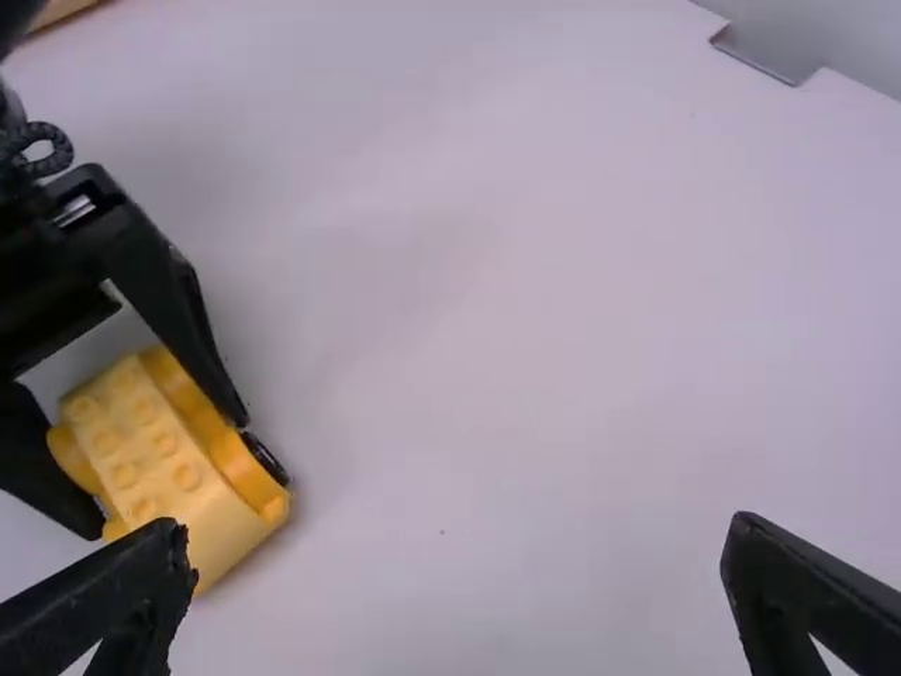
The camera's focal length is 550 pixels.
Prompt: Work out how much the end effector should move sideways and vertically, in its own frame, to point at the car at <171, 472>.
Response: 9.9cm to the left and 5.1cm down

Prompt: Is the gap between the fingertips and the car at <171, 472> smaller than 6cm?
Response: no

